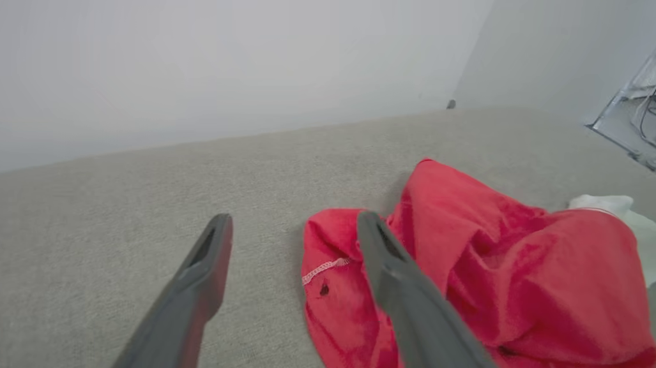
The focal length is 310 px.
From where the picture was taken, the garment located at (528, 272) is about 9 in away.
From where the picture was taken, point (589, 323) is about 8 in away.
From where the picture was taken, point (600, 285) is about 9 in away.
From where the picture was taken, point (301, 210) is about 12 in away.
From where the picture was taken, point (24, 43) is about 13 in away.
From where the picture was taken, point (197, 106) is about 19 in away.
